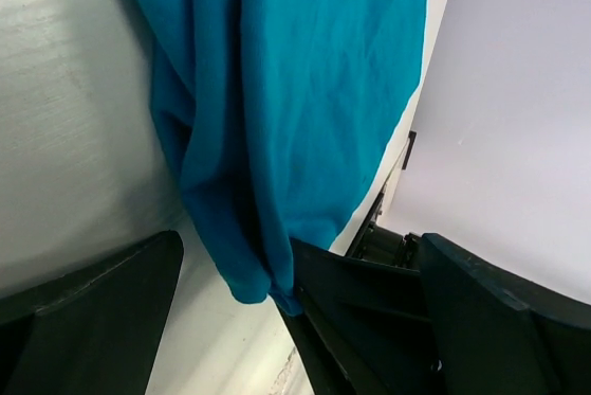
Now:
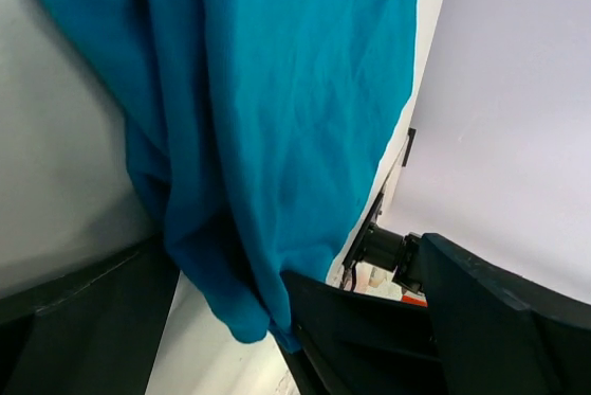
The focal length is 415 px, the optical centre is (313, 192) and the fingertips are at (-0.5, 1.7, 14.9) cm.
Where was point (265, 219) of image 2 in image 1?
[278, 170]
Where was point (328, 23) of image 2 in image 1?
out of view
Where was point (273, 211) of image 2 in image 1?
[284, 169]
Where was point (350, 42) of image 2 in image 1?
[364, 19]
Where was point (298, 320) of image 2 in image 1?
[300, 283]
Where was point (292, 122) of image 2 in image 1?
[307, 86]
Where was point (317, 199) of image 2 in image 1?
[329, 168]
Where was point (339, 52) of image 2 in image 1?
[355, 25]
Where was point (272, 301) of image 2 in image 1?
[275, 260]
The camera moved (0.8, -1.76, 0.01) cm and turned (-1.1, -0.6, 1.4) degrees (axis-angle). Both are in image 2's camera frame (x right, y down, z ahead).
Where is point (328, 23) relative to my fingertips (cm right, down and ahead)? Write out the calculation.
Match in image 1: out of view, so can't triangulate
Estimated depth ≈ 17.1 cm
Right of the camera = (x − centre x) × depth ÷ focal length = (328 − 313) × 17.1 ÷ 415 = 0.6 cm
Down from the camera = (y − centre y) × depth ÷ focal length = (23 − 192) × 17.1 ÷ 415 = -7.0 cm
Offset = (right, down, depth) − fingertips = (0.6, -7.0, 17.1) − (-0.5, 1.7, 14.9) = (1.1, -8.7, 2.2) cm
Is that point where the fingertips would close? no
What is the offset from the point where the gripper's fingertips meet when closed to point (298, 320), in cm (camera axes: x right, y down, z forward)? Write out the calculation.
Match in image 1: (300, 283)
Lens distortion: small
With the camera's turn undone = (300, 283) rotated by (1.1, 0.6, -1.4) degrees = (307, 275)
Parallax in y = 275 − 320 = -45 px
Pixels from centre = 275 − 192 = 83 px
Depth = (focal length × move down − pixels from centre × move ahead) ÷ parallax = (415 × (-1.76) − 83 × 0.01) ÷ (-45) = (-730.4 − 0.83) ÷ (-45) = -731.23 ÷ (-45) = 16.2 cm
Right of the camera = (x − centre x) × depth ÷ focal length = (298 − 313) × 16.2 ÷ 415 = -0.6 cm
Down from the camera = (y − centre y) × depth ÷ focal length = (320 − 192) × 16.2 ÷ 415 = 5.0 cm
Offset = (right, down, depth) − fingertips = (-0.6, 5.0, 16.2) − (-0.5, 1.7, 14.9) = (-0.1, 3.3, 1.3) cm
Is that point where the fingertips would close? no
